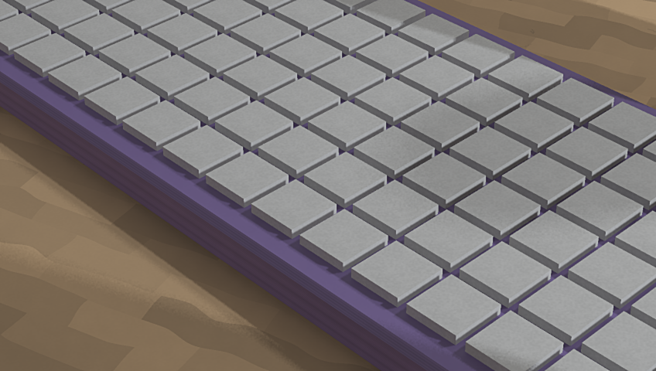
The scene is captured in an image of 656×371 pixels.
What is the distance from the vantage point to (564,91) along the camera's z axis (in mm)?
409

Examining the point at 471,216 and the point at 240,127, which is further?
the point at 240,127

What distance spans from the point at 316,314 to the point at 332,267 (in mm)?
12

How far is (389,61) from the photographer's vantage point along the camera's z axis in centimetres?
42.5

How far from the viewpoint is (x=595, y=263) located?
13.51 inches

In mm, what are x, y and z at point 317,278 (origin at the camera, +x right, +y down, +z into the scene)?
(-3, 23, 344)

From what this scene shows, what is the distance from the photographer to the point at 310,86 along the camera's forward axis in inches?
16.27

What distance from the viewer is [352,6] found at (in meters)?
0.46

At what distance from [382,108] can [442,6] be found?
0.10 m

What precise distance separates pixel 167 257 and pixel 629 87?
164 mm

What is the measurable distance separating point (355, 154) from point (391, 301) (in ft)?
0.21

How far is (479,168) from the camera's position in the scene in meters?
0.38

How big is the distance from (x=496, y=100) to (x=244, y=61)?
0.263ft

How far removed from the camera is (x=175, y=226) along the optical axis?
15.02 inches

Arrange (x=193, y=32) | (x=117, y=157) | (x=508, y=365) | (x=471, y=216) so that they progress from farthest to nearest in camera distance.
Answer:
(x=193, y=32), (x=117, y=157), (x=471, y=216), (x=508, y=365)

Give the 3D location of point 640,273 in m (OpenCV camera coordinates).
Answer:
(0.077, 0.022, 0.340)

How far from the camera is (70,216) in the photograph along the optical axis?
391 millimetres

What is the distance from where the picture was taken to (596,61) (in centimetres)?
45.7

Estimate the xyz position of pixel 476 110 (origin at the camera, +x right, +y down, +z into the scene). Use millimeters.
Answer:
(43, -22, 402)

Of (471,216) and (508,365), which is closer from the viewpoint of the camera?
(508,365)

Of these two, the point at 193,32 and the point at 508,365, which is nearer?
the point at 508,365

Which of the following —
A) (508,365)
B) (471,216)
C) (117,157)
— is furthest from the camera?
(117,157)
